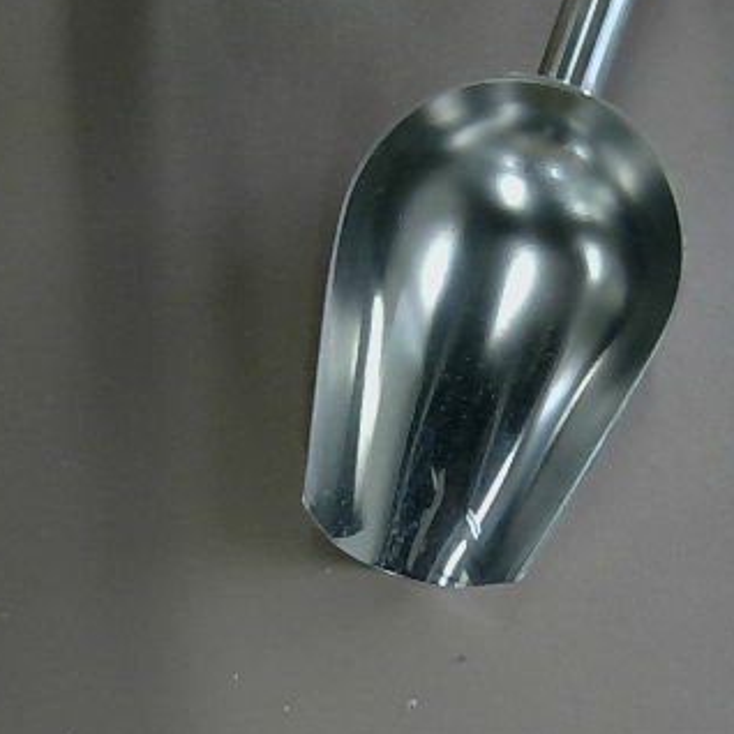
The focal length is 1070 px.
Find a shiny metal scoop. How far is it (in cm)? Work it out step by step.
Pixel: (506, 245)
Edge pixels: (453, 584), (538, 76)
Size in the image = √((538 - 453)² + (584 - 76)²) = 515 px
Physical size ≈ 14.4 cm
Distance = focal length · physical size / size in the image = 1070 · 14.4 / 515 = 29.9 cm
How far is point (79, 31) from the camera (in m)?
0.320
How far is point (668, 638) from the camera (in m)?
0.342
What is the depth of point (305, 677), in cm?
33.3
